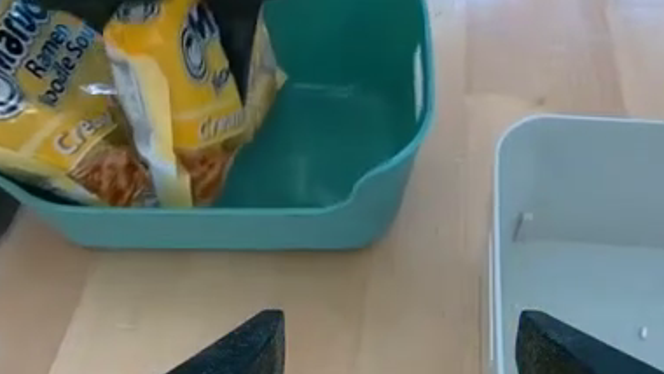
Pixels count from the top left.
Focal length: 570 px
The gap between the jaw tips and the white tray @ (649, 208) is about 20 centimeters.
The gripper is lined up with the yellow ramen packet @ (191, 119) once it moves 8 centimeters to the left and 2 centimeters up.
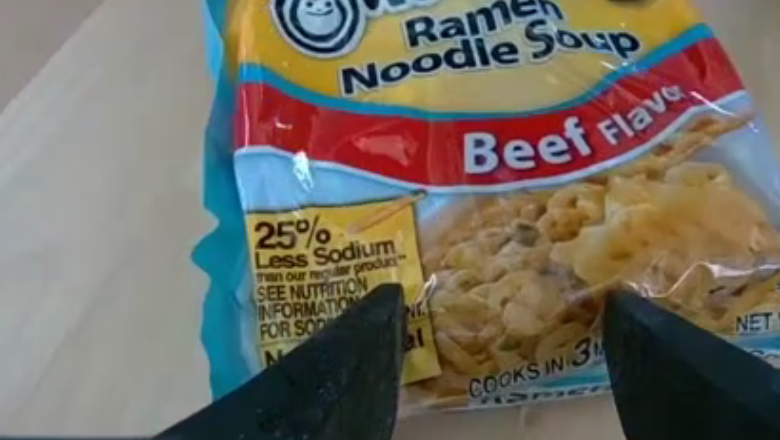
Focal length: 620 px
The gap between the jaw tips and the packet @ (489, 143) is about 3 centimeters.
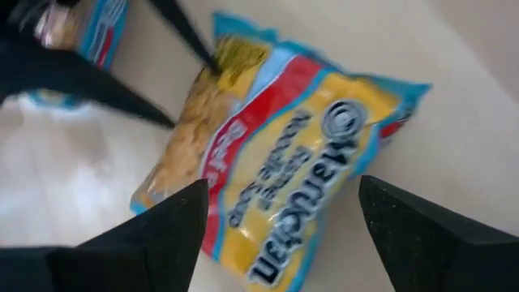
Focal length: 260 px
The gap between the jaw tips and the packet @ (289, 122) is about 4 centimeters.
